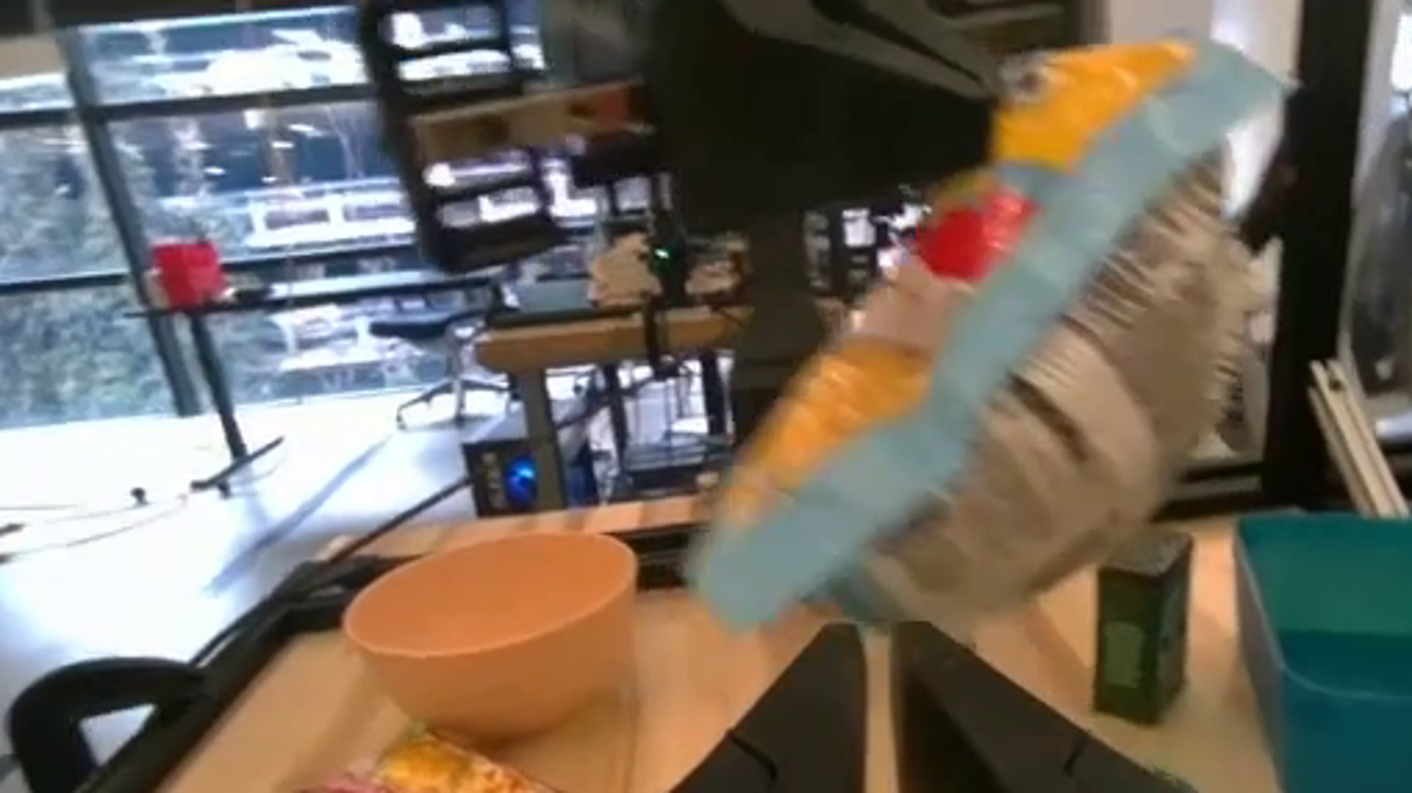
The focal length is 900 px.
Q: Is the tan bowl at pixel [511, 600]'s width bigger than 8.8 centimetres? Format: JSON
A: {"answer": true}
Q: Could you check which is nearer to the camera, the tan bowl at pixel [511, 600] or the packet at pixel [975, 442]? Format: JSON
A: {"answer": "packet"}
